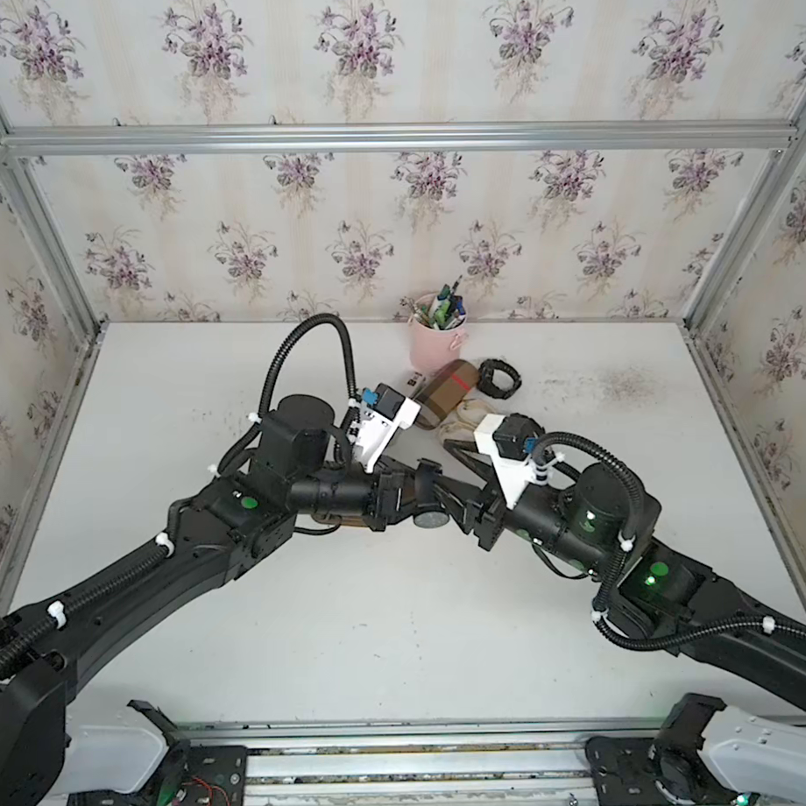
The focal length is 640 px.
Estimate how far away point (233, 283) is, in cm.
118.2
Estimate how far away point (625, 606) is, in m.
0.566
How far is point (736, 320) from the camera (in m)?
1.161
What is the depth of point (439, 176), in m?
1.047
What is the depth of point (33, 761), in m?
0.420
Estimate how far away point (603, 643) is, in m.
0.848
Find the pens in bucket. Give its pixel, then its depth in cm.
(447, 310), 107.2 cm
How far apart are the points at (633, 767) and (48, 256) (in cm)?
113.5
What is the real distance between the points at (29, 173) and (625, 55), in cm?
90.7
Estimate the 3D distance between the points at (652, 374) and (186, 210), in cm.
86.1
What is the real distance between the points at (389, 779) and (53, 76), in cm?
102.2
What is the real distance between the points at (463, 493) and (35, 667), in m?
0.382
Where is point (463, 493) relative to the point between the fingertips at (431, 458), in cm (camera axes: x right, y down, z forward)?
2.6, 2.7, -6.4
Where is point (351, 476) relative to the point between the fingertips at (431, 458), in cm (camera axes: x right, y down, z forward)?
-8.5, 1.4, -3.3
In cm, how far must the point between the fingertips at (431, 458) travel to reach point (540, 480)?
13.1
